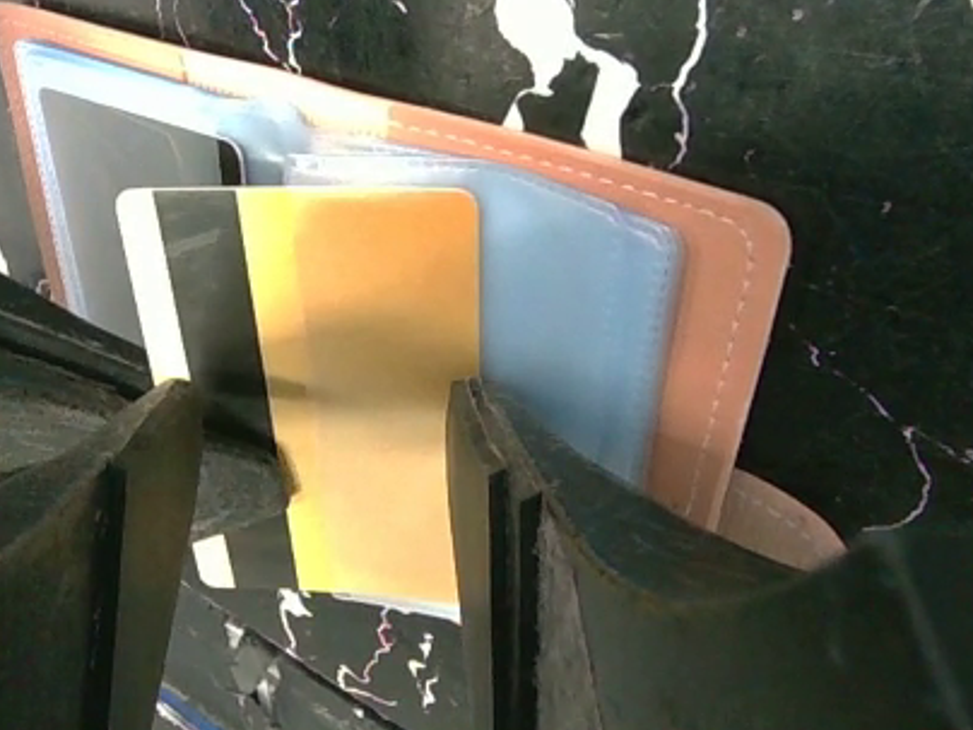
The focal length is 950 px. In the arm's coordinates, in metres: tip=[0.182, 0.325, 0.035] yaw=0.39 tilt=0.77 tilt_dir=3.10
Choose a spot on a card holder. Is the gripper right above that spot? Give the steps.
Card holder: pixel (579, 273)
Spot straight below the gripper: (341, 382)
Gap right in the image ~ 0.033 m
Gap up in the image ~ 0.030 m
Image right, in the arm's axes = (cos(yaw), sin(yaw)) = (cos(0.39), sin(0.39)) = (0.925, 0.380)
Image up, in the arm's axes = (-sin(yaw), cos(yaw)) = (-0.380, 0.925)
Move = gap right * image right + gap up * image up = 0.033 * (0.925, 0.380) + 0.030 * (-0.380, 0.925) = (0.019, 0.040) m
Target = tip + move = (0.182, 0.325) + (0.019, 0.040) = (0.201, 0.365) m
Length of the move = sqrt(0.019**2 + 0.040**2) = 0.044 m
Lined up (within 0.02 m)? 0.044 >= 0.02, so no
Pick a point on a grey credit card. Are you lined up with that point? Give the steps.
Grey credit card: pixel (102, 148)
Spot straight below the gripper: (341, 382)
Gap right in the image ~ -0.061 m
Gap up in the image ~ 0.022 m
Image right, in the arm's axes = (cos(yaw), sin(yaw)) = (cos(0.39), sin(0.39)) = (0.925, 0.380)
Image up, in the arm's axes = (-sin(yaw), cos(yaw)) = (-0.380, 0.925)
Move = gap right * image right + gap up * image up = -0.061 * (0.925, 0.380) + 0.022 * (-0.380, 0.925) = (-0.065, -0.003) m
Target = tip + move = (0.182, 0.325) + (-0.065, -0.003) = (0.117, 0.322) m
Length of the move = sqrt((-0.065)**2 + (-0.003)**2) = 0.065 m
Lined up (within 0.02 m)? 0.065 >= 0.02, so no
